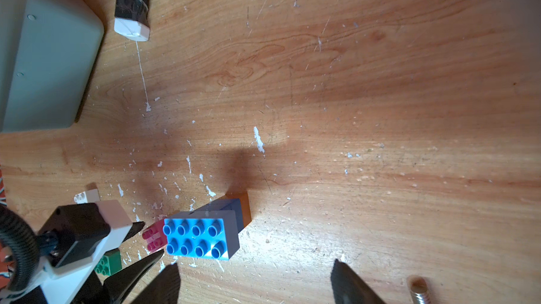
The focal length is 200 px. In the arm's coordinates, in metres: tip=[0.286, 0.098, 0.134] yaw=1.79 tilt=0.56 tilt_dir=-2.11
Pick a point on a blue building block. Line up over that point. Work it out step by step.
Blue building block: pixel (202, 236)
Spot straight below the gripper: (306, 203)
Offset right in the image ~ -0.070 m
Offset up in the image ~ -0.014 m
Image right, in the arm's axes = (cos(yaw), sin(yaw)) = (cos(1.79), sin(1.79)) = (-0.217, 0.976)
Image up, in the arm's axes = (-sin(yaw), cos(yaw)) = (-0.976, -0.217)
Move = offset right * image right + offset up * image up = -0.070 * (-0.217, 0.976) + (-0.014) * (-0.976, -0.217) = (0.029, -0.065) m
Target = tip + move = (0.286, 0.098) + (0.029, -0.065) = (0.315, 0.033) m
Length of the move = sqrt(0.029**2 + (-0.065)**2) = 0.071 m
Lined up before moving (within 0.02 m)? 0.071 >= 0.02, so no
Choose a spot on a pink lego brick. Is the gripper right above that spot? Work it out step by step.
Pink lego brick: pixel (154, 237)
Spot straight below the gripper: (306, 203)
Offset right in the image ~ -0.182 m
Offset up in the image ~ -0.055 m
Image right, in the arm's axes = (cos(yaw), sin(yaw)) = (cos(1.79), sin(1.79)) = (-0.217, 0.976)
Image up, in the arm's axes = (-sin(yaw), cos(yaw)) = (-0.976, -0.217)
Move = offset right * image right + offset up * image up = -0.182 * (-0.217, 0.976) + (-0.055) * (-0.976, -0.217) = (0.093, -0.166) m
Target = tip + move = (0.286, 0.098) + (0.093, -0.166) = (0.379, -0.068) m
Length of the move = sqrt(0.093**2 + (-0.166)**2) = 0.190 m
Lined up (within 0.02 m)? 0.190 >= 0.02, so no
